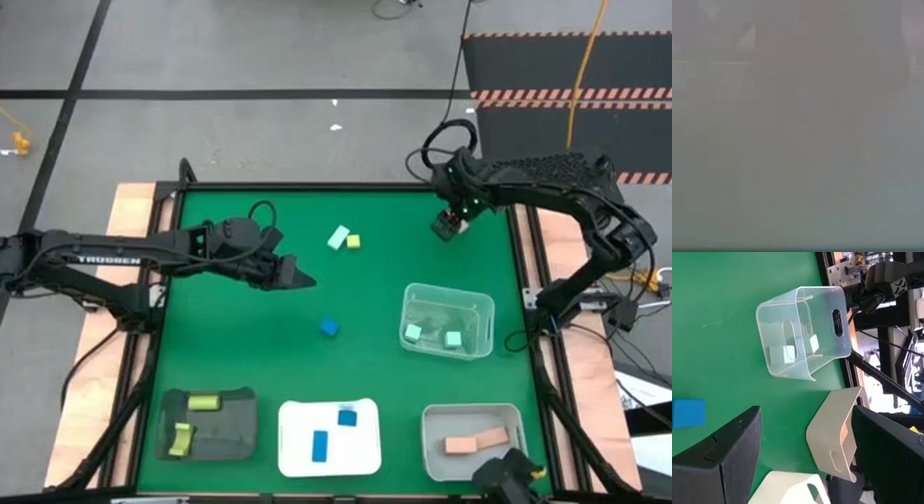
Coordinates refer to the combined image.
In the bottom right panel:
Is the blue cube located at [688, 412] still farther away than 20 cm along the line the tool tip is pointing? Answer: No
The blue cube located at [688, 412] left of the gripper? Answer: Yes
